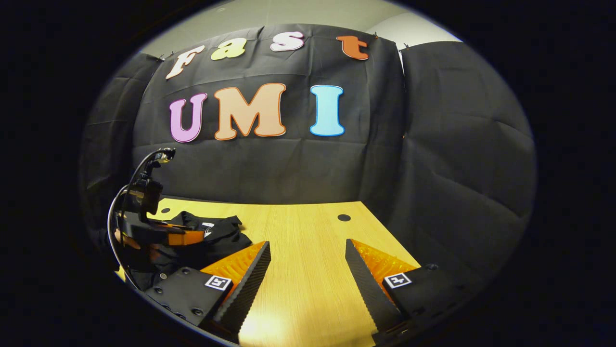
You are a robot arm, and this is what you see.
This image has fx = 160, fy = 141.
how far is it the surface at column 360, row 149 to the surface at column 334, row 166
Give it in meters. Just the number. 0.163
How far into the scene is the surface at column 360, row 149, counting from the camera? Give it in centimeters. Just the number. 72.5
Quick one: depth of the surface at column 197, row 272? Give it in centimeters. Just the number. 6.9
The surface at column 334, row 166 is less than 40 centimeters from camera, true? no
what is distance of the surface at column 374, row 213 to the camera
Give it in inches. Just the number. 33.9
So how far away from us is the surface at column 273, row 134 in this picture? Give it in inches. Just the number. 27.2
